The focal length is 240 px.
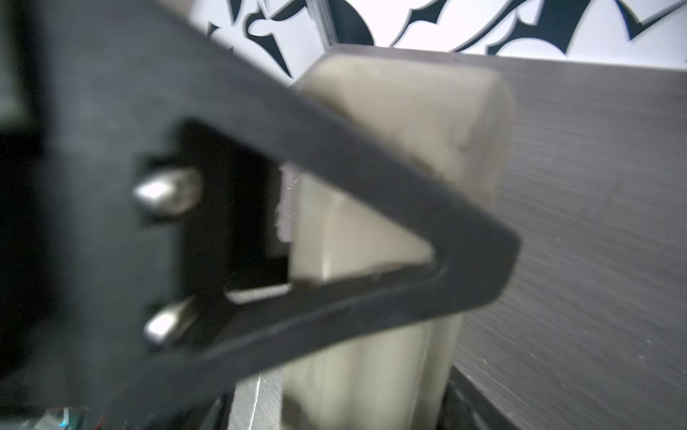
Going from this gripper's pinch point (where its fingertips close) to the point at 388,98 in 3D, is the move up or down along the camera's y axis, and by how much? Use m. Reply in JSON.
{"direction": "up", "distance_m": 0.073}

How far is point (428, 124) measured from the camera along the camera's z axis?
48 mm

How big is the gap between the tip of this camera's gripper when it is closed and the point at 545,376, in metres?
0.223

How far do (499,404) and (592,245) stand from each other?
0.275m

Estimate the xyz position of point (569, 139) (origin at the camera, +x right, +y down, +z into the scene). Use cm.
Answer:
(29.8, -9.0, 29.6)

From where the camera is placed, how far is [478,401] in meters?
0.069

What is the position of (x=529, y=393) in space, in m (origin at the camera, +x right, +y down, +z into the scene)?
(0.167, 0.135, 0.198)

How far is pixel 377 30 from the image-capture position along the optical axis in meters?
0.581

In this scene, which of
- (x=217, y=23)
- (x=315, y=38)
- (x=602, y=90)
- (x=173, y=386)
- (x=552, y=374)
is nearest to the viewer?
(x=173, y=386)

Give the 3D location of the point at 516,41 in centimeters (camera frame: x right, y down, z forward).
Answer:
(32.4, -28.4, 41.3)

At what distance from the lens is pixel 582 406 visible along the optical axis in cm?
18.5

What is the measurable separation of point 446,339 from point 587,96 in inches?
17.45

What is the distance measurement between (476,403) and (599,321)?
23.7cm

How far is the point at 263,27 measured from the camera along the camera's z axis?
0.584 meters

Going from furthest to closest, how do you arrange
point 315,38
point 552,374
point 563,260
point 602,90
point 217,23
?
point 315,38
point 217,23
point 602,90
point 563,260
point 552,374

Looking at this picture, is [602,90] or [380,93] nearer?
[380,93]

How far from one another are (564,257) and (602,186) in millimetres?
93

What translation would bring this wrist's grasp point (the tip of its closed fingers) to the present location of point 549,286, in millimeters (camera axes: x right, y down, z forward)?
(213, 11, 135)

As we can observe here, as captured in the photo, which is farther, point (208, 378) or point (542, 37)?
point (542, 37)

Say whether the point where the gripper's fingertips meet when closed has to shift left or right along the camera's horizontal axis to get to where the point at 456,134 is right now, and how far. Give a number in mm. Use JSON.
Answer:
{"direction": "right", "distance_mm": 27}

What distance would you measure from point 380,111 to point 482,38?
1.849ft

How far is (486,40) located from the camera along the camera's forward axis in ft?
1.450

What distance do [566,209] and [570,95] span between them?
179mm

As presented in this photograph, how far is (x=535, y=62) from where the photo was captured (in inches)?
15.02

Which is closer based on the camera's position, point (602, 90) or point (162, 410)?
point (162, 410)

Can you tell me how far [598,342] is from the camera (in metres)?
0.199

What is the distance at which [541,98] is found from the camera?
341 millimetres
